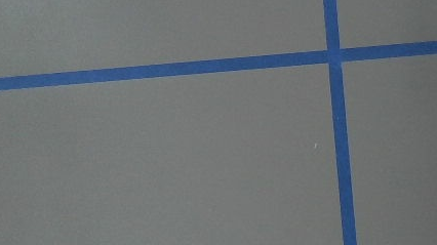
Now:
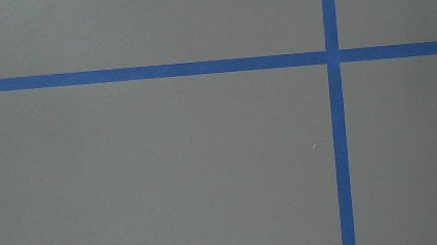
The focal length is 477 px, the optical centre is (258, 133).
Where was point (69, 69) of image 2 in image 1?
[70, 68]
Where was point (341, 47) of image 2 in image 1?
[342, 46]
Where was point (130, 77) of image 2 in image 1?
[131, 76]
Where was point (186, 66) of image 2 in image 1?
[187, 65]
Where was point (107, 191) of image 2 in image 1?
[107, 190]
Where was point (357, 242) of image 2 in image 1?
[358, 241]
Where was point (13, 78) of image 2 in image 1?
[14, 77]
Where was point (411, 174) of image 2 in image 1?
[413, 174]
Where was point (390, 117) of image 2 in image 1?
[391, 116]
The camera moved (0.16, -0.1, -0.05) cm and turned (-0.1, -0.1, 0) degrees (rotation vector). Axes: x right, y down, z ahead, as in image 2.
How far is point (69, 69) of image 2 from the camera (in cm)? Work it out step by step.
In image 1: (70, 68)
Lens distortion: small
Without the rotation = (70, 68) rotated by (0.1, 0.1, 0) degrees = (71, 67)
Parallax in x = 71 - 69 = 2 px, too small to triangulate
Estimated depth ≈ 36.8 cm
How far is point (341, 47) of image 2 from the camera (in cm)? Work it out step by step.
In image 1: (342, 46)
Lens distortion: small
Without the rotation = (342, 46) rotated by (0.1, 0.1, 0) degrees = (343, 45)
Parallax in x = 343 - 341 = 2 px, too small to triangulate
Estimated depth ≈ 36.0 cm
